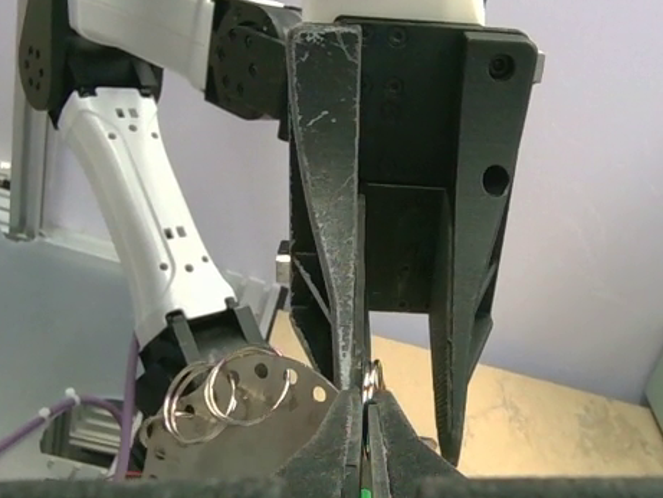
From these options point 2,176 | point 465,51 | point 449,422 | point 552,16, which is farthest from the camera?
point 2,176

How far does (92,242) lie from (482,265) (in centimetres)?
66.3

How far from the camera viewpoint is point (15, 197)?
2.360ft

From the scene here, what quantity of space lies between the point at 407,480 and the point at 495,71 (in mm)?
132

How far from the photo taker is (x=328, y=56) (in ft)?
0.596

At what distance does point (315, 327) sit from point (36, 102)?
38.9cm

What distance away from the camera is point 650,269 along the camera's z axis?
2.410ft

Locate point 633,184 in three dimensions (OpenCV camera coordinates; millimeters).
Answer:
(345, -73, 692)

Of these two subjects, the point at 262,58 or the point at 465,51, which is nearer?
the point at 465,51

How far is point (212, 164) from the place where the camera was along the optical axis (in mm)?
734

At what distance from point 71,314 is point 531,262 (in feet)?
1.692

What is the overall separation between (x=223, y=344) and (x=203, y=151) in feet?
1.119

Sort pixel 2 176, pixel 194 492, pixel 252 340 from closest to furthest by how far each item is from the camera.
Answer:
1. pixel 194 492
2. pixel 252 340
3. pixel 2 176

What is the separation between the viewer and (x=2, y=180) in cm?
84.9

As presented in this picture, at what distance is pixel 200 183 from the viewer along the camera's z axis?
0.746 meters

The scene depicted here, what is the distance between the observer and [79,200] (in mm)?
743

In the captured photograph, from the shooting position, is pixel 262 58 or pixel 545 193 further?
pixel 545 193

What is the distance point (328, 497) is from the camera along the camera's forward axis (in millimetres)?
80

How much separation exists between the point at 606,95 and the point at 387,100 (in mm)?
547

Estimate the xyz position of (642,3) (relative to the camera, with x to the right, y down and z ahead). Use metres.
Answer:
(0.311, -0.246, 0.610)

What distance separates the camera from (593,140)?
26.54 inches

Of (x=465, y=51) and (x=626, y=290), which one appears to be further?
(x=626, y=290)

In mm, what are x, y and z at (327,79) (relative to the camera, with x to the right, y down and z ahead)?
(-1, -49, 183)
